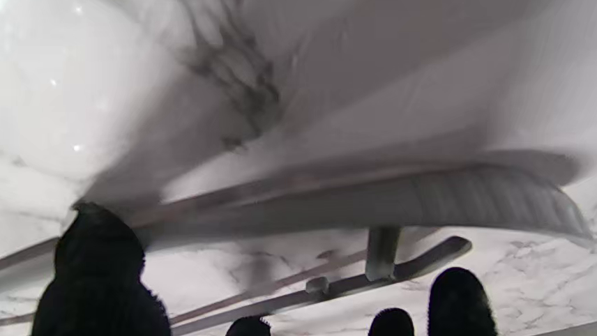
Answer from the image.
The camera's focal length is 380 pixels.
the spot at (319,109) z distance from camera = 9.7 centimetres.
depth reading for the spot at (452,58) = 9.3 centimetres.
3D distance between the spot at (452,58) and the spot at (570,324) = 41.5 centimetres.
the spot at (188,77) compared to the spot at (570,324), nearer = The spot at (188,77).
depth to the spot at (275,138) = 10.2 centimetres.
distance between the spot at (319,109) and the spot at (275,138) = 1.4 centimetres.
the spot at (157,180) → the spot at (188,77) length = 3.6 centimetres.
viewer distance to the spot at (157,180) = 10.6 centimetres.
